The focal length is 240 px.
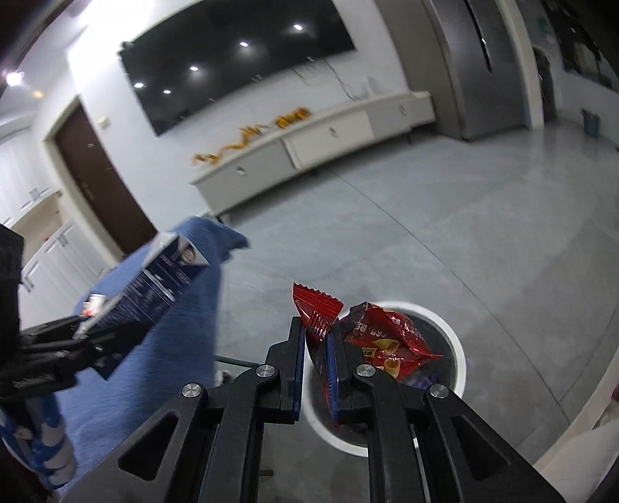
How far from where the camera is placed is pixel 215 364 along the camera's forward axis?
0.30 m

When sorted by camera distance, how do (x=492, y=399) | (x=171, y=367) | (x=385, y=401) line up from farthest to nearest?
1. (x=492, y=399)
2. (x=171, y=367)
3. (x=385, y=401)

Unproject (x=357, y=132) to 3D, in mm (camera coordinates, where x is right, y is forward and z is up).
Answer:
(290, 1398, 873)

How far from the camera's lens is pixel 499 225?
0.71 metres

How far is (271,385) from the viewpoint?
0.07 meters

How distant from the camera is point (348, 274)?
831 millimetres

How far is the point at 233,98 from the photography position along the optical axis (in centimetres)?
128.8

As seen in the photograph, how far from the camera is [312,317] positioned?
0.363 feet

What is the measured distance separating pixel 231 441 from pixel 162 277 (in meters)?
0.14

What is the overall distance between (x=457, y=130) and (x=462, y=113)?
0.544 feet

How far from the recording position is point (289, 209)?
1402 mm

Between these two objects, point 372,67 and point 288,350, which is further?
point 372,67

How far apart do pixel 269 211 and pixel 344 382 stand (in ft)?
4.84

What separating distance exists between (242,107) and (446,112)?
4.775 ft

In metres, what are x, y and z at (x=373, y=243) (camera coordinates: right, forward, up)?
(0.231, 0.902, 0.078)

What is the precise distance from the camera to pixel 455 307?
57.9cm

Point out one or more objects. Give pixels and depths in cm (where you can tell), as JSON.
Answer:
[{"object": "red snack wrapper", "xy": [381, 341]}, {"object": "white-rimmed trash bin", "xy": [459, 350], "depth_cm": 27.3}]

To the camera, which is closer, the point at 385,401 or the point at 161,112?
the point at 385,401
